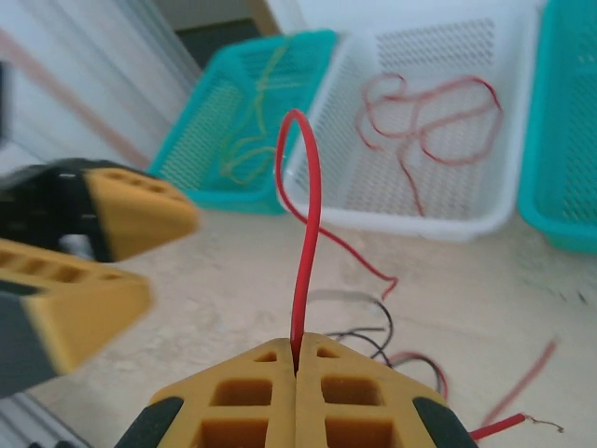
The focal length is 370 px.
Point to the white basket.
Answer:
(420,219)

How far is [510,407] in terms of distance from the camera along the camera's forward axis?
0.354 metres

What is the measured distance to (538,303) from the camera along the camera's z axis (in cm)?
38.8

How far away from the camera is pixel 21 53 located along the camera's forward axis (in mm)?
610

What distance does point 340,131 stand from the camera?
1.850ft

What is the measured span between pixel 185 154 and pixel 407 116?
391mm

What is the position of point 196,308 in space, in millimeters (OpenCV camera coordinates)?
(-154, 134, 566)

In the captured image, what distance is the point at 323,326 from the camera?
471 millimetres

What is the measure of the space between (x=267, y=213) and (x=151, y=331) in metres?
0.262

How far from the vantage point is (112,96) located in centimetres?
74.7

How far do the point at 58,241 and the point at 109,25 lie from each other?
2.259 ft

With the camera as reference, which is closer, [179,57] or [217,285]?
[217,285]

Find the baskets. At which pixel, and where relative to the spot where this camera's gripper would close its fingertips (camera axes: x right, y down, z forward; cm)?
(438, 140), offset (20.8, -15.3, 44.1)

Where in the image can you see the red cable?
[303, 261]

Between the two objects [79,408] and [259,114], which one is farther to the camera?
[259,114]

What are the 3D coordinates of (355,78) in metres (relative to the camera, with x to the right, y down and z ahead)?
(0.097, -0.232, 0.596)

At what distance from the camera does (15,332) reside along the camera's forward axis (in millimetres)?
123

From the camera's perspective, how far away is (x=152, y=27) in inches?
30.73

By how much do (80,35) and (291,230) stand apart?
1.786 feet

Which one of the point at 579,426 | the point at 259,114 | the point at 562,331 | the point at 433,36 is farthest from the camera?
the point at 259,114
